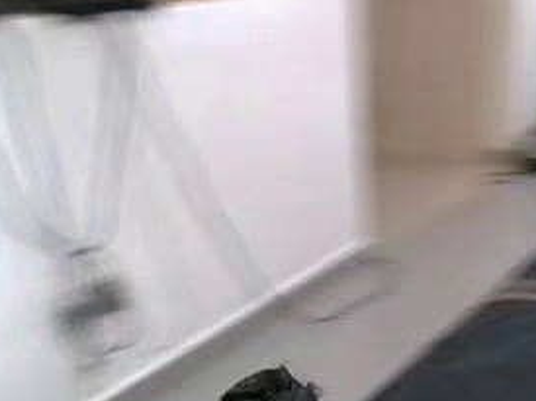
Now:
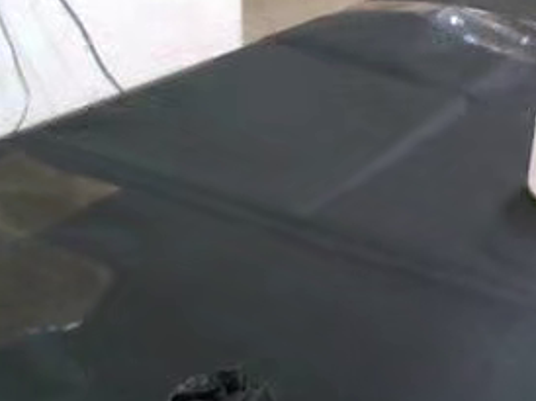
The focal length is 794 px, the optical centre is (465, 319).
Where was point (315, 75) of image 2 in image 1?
out of view
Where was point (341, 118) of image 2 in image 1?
out of view
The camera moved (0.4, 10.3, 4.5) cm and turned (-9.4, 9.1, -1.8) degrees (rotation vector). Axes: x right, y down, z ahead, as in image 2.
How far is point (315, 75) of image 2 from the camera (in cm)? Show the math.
Same point in image 1: out of view, so can't triangulate
Depth by eye ≈ 40.9 cm
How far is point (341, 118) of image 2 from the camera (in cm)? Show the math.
Same point in image 1: out of view, so can't triangulate
Depth by eye ≈ 36.9 cm
